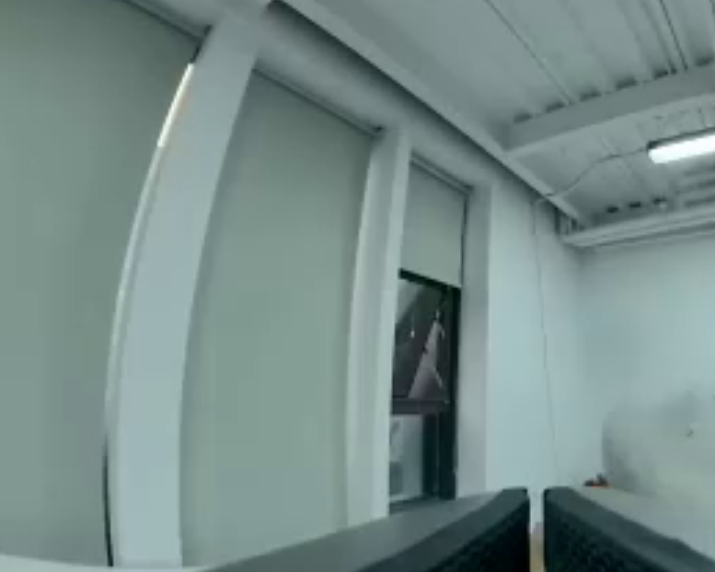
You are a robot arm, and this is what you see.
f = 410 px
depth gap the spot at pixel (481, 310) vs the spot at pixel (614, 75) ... 0.7 meters.
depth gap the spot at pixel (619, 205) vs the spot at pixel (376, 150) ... 0.9 meters.
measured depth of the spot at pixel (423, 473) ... 2.5 meters.
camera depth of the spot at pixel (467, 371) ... 2.5 meters.
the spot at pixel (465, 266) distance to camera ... 2.7 meters.
